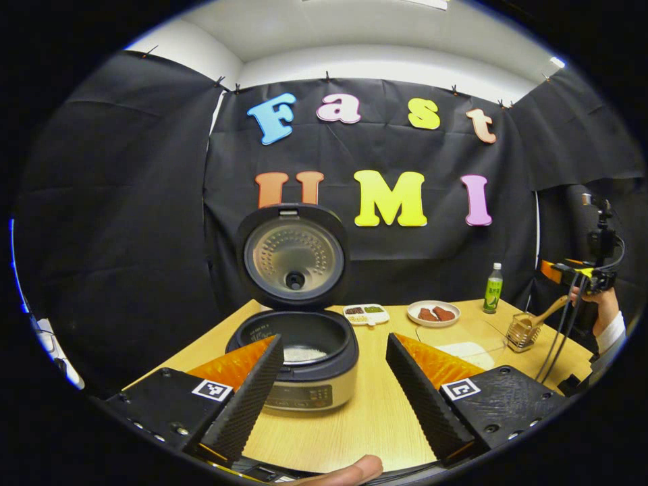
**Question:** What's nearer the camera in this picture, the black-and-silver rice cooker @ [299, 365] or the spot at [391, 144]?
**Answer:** The black-and-silver rice cooker @ [299, 365].

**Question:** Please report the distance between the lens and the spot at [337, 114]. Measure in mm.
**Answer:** Approx. 912 millimeters.

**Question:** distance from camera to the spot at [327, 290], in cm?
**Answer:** Approx. 43.2 centimeters.

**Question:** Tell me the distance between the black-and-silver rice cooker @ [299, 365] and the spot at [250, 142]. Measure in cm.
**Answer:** Approx. 108.9 centimeters.

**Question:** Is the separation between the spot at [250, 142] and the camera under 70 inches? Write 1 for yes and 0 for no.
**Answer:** 1

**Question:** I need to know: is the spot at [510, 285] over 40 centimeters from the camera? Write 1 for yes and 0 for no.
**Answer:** 1

